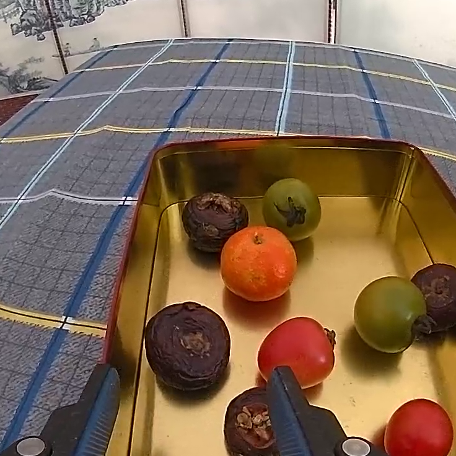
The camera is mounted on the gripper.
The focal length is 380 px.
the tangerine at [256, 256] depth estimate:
19 cm.
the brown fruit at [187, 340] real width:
4 cm.
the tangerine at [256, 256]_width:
4 cm.
